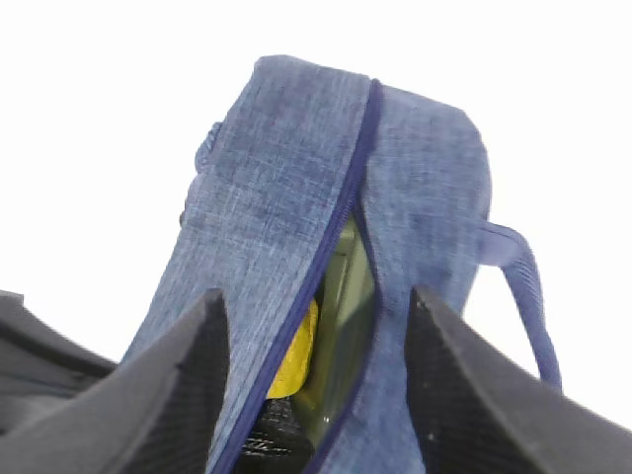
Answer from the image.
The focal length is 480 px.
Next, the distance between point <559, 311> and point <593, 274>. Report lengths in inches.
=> 1.4 in
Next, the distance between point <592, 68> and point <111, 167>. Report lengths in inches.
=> 13.9 in
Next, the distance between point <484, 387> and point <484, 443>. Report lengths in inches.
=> 0.3 in
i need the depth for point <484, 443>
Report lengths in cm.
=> 7.1 cm
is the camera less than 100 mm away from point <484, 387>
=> yes
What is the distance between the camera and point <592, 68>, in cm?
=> 34.4 cm
